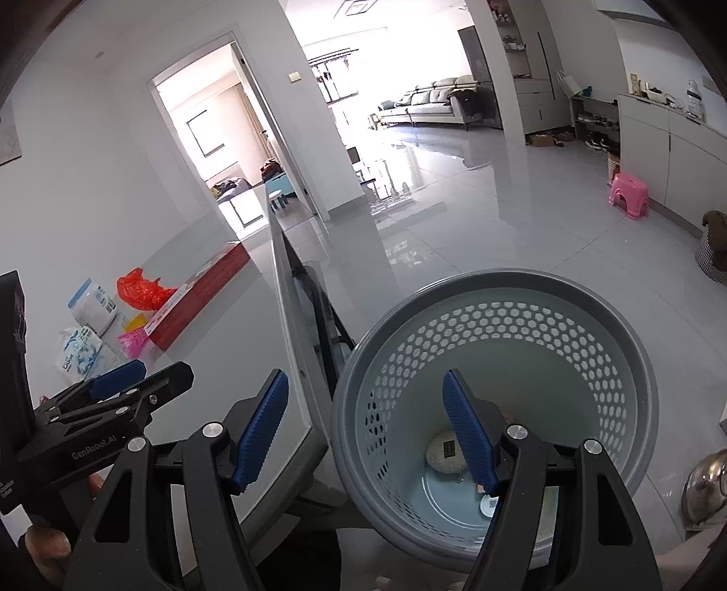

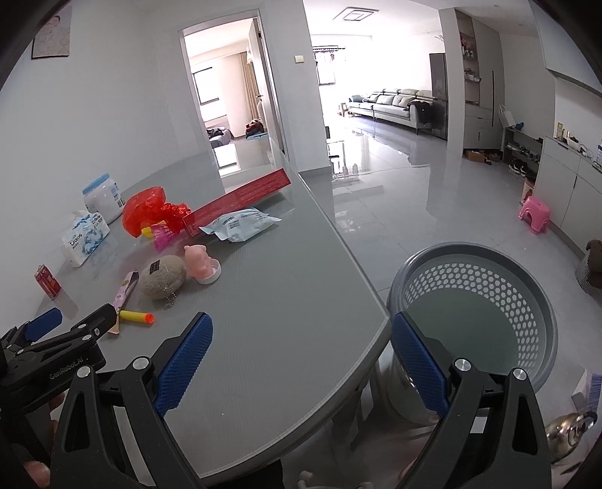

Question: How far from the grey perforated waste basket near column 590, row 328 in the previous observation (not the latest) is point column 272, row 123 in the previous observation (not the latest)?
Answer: 254.3 centimetres

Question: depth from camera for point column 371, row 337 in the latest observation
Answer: 20.5 centimetres

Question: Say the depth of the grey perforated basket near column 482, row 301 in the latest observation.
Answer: 31.5 centimetres

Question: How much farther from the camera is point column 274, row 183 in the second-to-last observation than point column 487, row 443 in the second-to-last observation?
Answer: 319.9 centimetres

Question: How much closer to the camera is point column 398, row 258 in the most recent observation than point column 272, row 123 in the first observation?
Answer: 56.4 centimetres

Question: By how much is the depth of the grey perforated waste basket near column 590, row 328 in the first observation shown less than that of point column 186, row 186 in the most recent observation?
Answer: 46.4 centimetres

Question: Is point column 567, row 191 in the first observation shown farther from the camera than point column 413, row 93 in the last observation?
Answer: No

